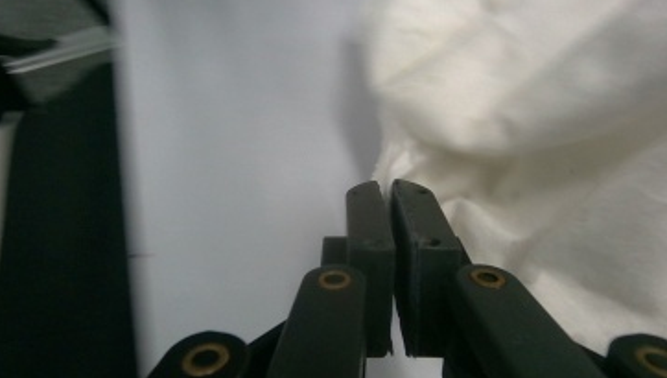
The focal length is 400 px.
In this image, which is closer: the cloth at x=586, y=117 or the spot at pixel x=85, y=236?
The cloth at x=586, y=117 is in front.
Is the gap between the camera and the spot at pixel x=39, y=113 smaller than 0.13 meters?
No
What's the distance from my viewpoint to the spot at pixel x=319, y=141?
0.157 meters or so.
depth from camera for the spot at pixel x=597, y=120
0.154 meters or so.
